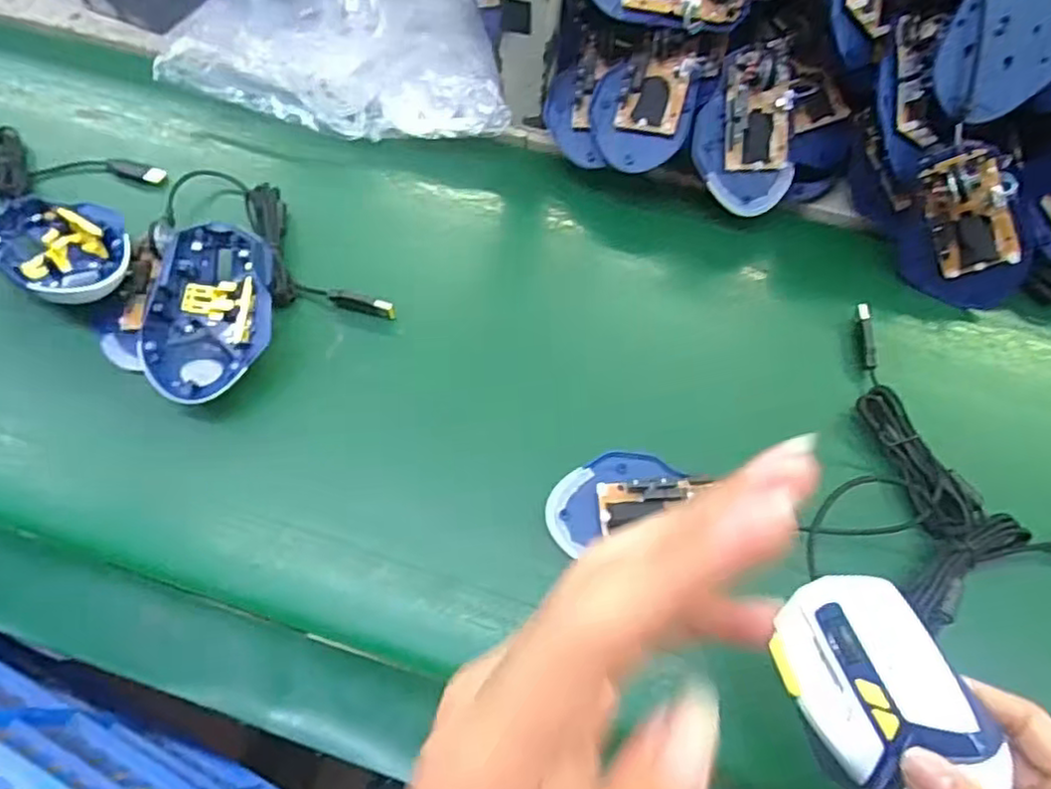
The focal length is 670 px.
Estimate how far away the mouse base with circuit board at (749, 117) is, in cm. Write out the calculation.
Opposite edges: (742, 46), (742, 218)
True span ≈ 12.3 cm
Apparent span = 218 - 46 = 172 px
Distance = focal length · true span / apparent span = 670 · 12.3 / 172 = 47.9 cm
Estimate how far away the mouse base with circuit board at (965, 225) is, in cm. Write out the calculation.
Opposite edges: (968, 141), (968, 309)
True span ≈ 11.6 cm
Apparent span = 309 - 141 = 168 px
Distance = focal length · true span / apparent span = 670 · 11.6 / 168 = 46.3 cm
